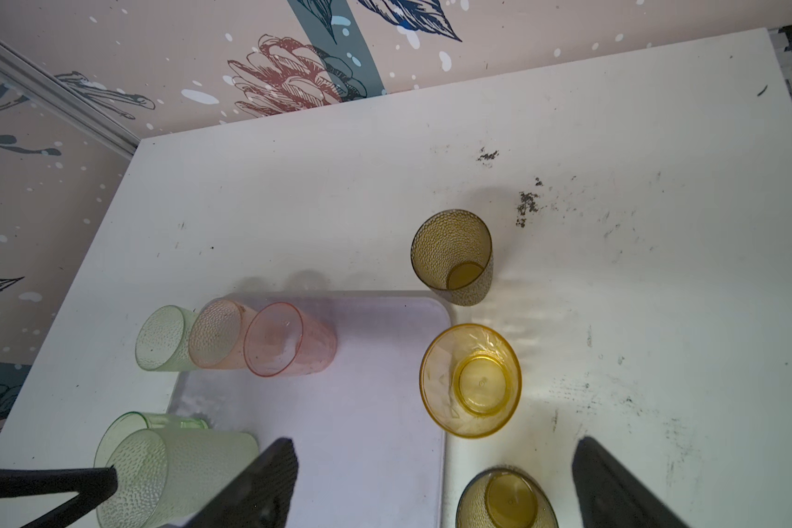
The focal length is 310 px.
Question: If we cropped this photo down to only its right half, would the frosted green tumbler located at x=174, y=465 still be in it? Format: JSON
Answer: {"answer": "no"}

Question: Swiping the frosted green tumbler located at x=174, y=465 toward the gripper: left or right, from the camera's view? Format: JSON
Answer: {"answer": "right"}

